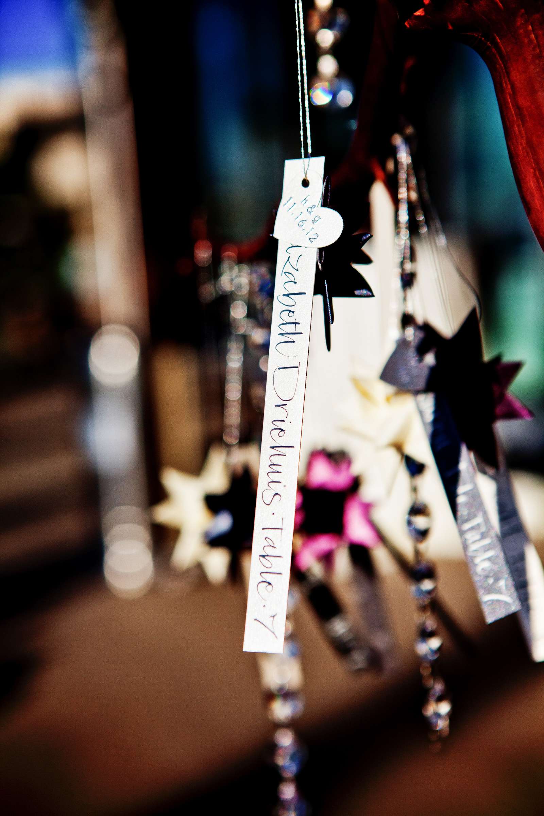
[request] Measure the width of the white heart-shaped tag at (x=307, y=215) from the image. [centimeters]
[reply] 2.2 cm
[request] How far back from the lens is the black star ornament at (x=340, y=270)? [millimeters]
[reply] 266 mm
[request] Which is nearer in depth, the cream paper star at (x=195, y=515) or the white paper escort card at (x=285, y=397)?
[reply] The white paper escort card
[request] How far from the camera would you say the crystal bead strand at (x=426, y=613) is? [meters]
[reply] 0.322 m
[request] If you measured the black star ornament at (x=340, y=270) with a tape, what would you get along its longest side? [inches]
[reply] 1.9 in
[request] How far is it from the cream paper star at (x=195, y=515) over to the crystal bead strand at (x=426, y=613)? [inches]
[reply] 4.4 in
